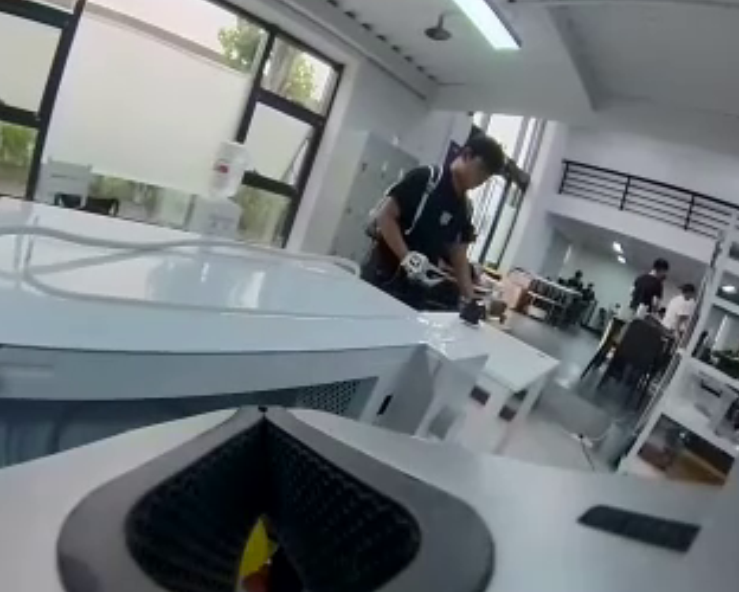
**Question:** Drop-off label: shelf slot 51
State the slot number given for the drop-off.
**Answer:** Slot 51

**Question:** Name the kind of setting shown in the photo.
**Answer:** An indoor workshop or office

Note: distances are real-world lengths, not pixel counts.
**Question:** distance from pixel x=8, y=344 to pixel x=195, y=5? Tell me briefly.
**Answer:** Estimated: 3.49 meters.

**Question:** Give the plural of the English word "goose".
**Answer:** Geese

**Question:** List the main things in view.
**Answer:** There are several people, white tables, a water dispenser, large windows, lockers, chairs, a railing, shelves and a dark gripper part.

**Question:** Which one's further back, pixel x=434, y=124 or pixel x=195, y=223? Tell me briefly.
**Answer:** That's pixel x=434, y=124.

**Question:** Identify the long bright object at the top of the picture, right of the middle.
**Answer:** It is a ceiling light.

**Question:** Distance of the point at x=143, y=337 from the lens? Tell me briefly.
**Answer:** Looks like 0.16 meters.

**Question:** Now find how far pixel x=195, y=223 is from the point at x=143, y=337. Tell me briefly.
**Answer:** The distance is about 2.77 meters.

